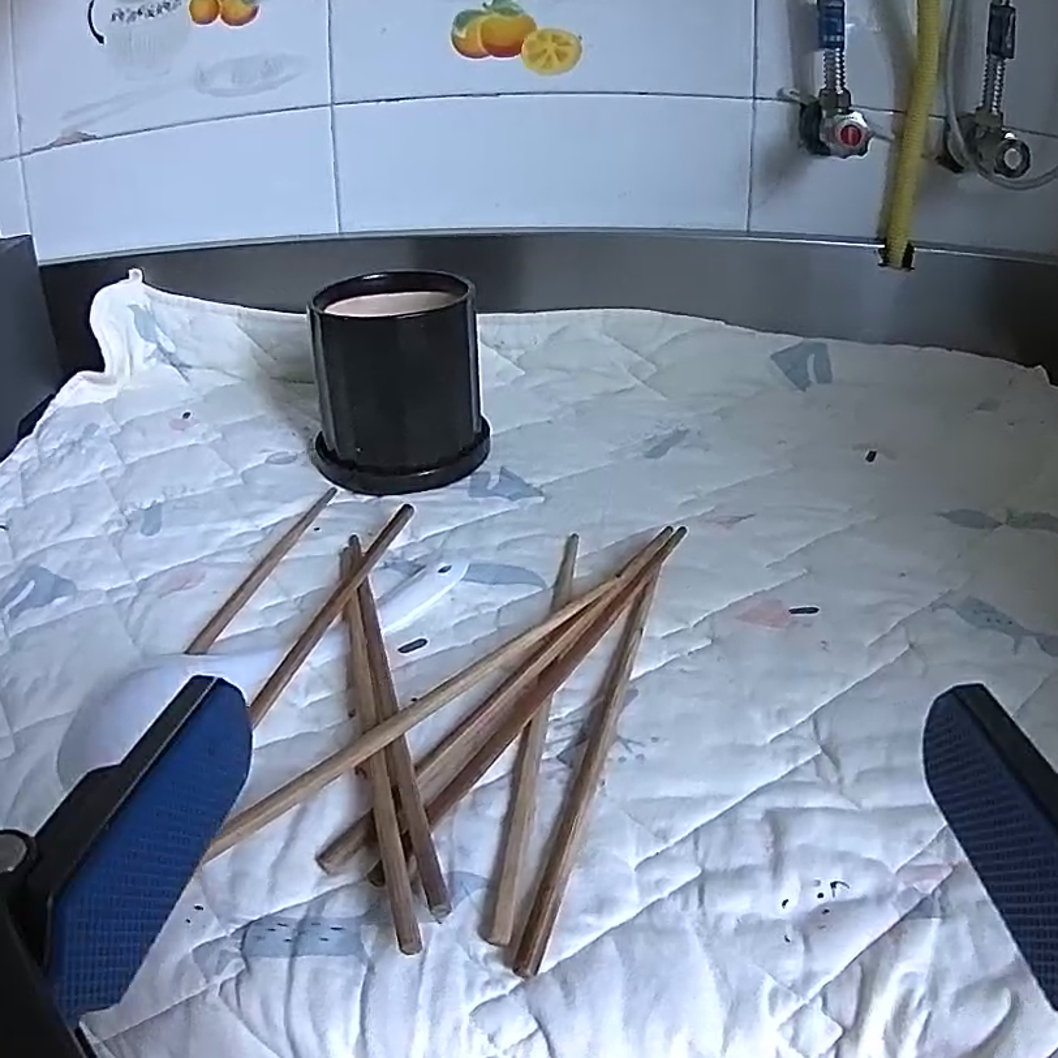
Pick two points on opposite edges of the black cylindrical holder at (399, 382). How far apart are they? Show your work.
True size ≈ 9.8 cm
Edges: (315, 387), (479, 379)
Size in pixels = √((479 - 315)² + (387 - 379)²) = 164 px
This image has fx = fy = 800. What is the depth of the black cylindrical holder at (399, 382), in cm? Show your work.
Depth = focal length × true size / size in pixels = 800 × 9.8 / 164 = 47.8 cm
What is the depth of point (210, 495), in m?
0.454
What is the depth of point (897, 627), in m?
0.345
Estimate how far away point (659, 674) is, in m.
0.324
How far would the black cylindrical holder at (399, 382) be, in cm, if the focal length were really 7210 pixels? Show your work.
Depth = focal length × true size / size in pixels = 7210 × 9.8 / 164 = 430.8 cm
